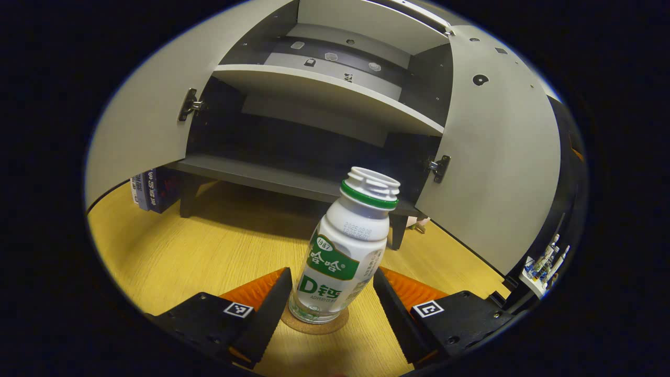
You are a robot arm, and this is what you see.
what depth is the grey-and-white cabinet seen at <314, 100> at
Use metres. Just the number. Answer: 0.33
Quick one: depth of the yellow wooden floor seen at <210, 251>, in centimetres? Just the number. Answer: 20
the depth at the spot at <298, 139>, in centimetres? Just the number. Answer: 46
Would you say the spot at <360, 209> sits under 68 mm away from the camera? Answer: No
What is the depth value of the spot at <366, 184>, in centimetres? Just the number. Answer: 10
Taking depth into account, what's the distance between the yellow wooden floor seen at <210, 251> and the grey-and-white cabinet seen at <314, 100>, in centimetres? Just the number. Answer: 40
